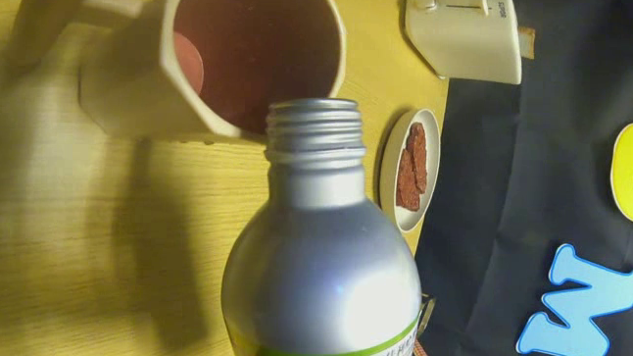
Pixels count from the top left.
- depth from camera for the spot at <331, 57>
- It's roughly 14.4 centimeters from the lens.
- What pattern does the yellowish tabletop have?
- It has a wood-grain pattern.
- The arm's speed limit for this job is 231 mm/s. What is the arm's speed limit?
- The arm's speed limit is 231 mm/s.
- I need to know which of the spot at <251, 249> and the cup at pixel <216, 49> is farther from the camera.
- The cup at pixel <216, 49> is farther.
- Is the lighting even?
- No, there are shadows and glare.
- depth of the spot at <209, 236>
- 23.0 centimeters.
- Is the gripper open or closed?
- Can't tell; no gripper jaws are clearly visible.
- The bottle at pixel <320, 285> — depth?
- It's about 7.2 centimeters away.
